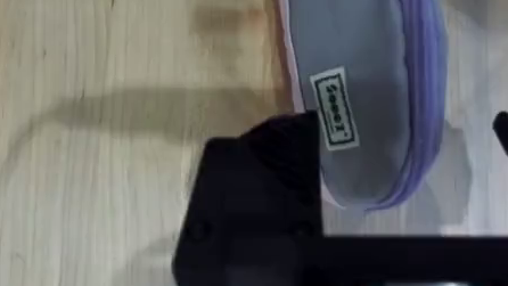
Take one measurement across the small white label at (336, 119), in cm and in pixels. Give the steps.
Real size ≈ 4.0 cm
Endpoints: (326, 70), (342, 148)
Apparent size = √((342 - 326)² + (148 - 70)²) = 80 px
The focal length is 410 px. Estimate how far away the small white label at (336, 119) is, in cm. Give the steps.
Distance from the camera = focal length · real size / apparent size = 410 · 4.0 / 80 = 20.5 cm
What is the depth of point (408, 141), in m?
0.184
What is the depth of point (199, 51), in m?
0.255
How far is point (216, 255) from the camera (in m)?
0.101
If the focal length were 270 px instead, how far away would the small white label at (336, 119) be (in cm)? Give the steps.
Distance from the camera = focal length · real size / apparent size = 270 · 4.0 / 80 = 13.5 cm
